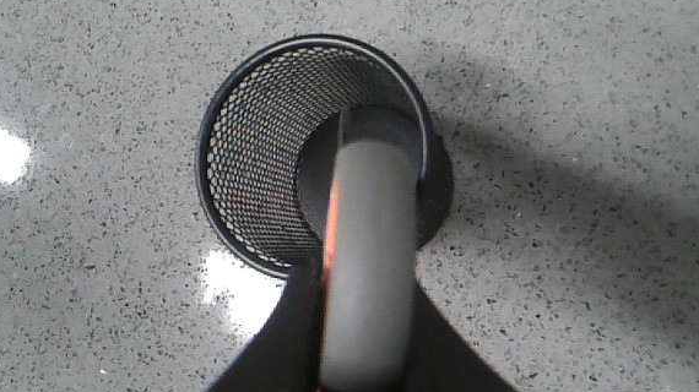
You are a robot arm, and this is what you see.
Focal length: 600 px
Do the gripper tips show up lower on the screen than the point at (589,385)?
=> No
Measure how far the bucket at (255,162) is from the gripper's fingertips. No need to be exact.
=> About 6 in
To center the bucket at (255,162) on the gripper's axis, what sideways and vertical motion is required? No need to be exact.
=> Left by 2 in; down by 1 in
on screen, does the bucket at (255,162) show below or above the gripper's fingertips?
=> Above
